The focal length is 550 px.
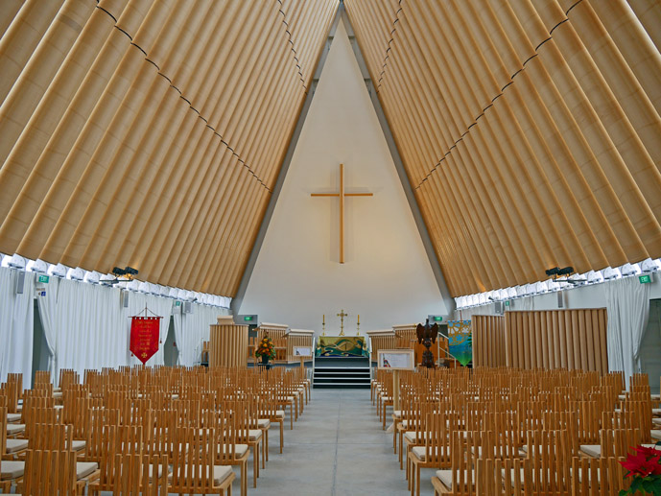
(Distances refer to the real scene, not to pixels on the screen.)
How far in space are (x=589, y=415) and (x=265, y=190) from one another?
17135mm

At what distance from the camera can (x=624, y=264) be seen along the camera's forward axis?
10.4 m

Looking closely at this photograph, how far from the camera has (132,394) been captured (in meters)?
6.58

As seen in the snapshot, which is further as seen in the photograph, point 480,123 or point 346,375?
point 346,375

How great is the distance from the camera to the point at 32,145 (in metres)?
8.37

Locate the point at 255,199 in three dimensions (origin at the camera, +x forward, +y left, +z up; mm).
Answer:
(20062, 2716, 1776)

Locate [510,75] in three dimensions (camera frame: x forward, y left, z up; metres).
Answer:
(10.51, -3.43, 3.28)

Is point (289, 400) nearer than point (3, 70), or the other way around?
point (3, 70)

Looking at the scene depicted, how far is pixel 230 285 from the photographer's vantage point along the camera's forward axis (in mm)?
21453

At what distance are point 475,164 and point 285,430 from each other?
27.3ft

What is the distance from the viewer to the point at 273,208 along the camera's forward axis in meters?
22.3

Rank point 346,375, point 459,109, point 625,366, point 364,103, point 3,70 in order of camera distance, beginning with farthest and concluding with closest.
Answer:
point 364,103 > point 346,375 > point 459,109 > point 625,366 > point 3,70

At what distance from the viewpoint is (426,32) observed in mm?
13703

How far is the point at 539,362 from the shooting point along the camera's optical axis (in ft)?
39.2

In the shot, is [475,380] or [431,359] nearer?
[475,380]

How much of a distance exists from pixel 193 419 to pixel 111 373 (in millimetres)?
4251

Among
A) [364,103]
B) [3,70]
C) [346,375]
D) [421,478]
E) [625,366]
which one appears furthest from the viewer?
[364,103]

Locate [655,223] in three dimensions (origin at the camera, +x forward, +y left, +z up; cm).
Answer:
(891, -524, 40)

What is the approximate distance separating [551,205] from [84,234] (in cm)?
953

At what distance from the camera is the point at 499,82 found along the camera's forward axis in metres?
11.1

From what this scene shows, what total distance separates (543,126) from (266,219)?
45.1 ft

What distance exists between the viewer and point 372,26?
1867 cm

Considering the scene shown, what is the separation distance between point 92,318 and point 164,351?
6.68m
